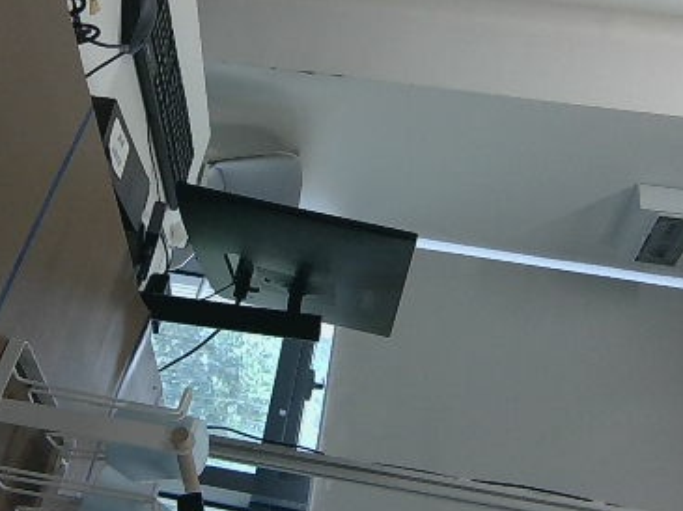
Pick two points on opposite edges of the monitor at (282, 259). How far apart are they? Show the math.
Actual size ~ 30.8 cm
Edges: (191, 239), (402, 285)
Size in pixels = sqrt((402 - 191)**2 + (285 - 239)**2) = 216 px
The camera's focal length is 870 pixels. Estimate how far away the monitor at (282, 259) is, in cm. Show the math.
Depth = focal length * actual size / size in pixels = 870 * 30.8 / 216 = 124.1 cm
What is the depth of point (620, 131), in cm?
241.5
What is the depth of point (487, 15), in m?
2.575
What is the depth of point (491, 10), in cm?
258.4
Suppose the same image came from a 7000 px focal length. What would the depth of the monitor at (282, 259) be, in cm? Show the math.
Depth = focal length * actual size / size in pixels = 7000 * 30.8 / 216 = 998.1 cm
